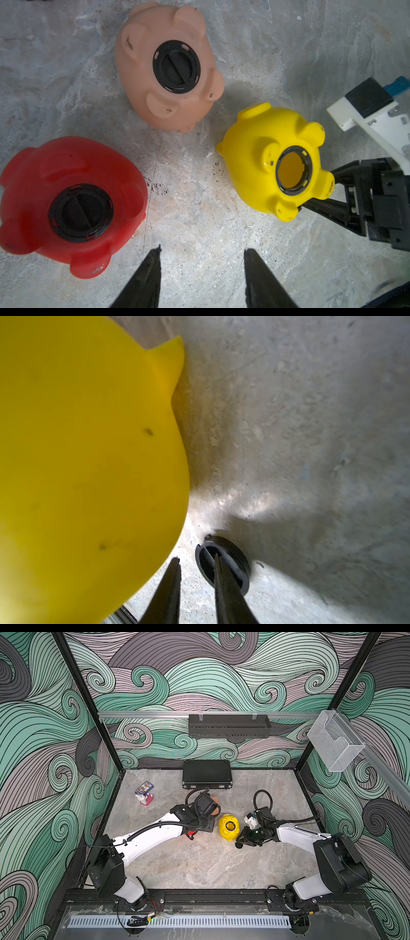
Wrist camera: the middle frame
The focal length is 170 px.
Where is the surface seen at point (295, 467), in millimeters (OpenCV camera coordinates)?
(37, -1, 75)

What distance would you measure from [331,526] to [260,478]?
0.106 feet

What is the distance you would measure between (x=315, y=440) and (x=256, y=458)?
23 millimetres

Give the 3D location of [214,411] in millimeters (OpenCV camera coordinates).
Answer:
(5, -28, 87)

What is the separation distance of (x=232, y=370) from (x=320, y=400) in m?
0.036

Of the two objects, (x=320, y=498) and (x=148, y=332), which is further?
(x=148, y=332)

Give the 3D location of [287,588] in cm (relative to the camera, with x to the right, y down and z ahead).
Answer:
(4.2, 5.8, 9.4)

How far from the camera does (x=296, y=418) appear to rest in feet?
0.228

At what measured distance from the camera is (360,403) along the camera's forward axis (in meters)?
0.059

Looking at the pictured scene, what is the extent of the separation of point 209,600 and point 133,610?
0.634 feet

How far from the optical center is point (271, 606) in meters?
0.103

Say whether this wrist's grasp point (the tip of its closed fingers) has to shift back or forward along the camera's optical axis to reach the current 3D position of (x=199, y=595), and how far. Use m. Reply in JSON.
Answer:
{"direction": "forward", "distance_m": 0.043}

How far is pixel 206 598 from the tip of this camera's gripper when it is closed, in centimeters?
5.9

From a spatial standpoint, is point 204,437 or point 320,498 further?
point 204,437

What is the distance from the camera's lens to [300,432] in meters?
0.070

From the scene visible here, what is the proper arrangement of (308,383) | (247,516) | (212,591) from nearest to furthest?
(308,383)
(247,516)
(212,591)

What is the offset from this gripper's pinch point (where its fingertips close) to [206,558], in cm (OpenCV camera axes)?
(0.7, 0.4, 1.7)

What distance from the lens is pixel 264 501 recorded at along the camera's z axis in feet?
0.285

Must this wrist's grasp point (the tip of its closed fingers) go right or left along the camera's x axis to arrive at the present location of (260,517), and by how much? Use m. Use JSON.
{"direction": "right", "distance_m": 0.034}

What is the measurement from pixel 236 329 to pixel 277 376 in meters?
0.025

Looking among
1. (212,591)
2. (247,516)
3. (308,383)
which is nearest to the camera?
(308,383)

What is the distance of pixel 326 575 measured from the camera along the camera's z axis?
0.081m

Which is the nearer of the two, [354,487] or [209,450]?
[354,487]

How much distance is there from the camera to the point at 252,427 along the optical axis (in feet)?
0.261

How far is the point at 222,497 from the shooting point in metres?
0.100

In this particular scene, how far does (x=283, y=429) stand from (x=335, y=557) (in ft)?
0.180

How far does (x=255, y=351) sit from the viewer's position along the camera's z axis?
7.0 cm
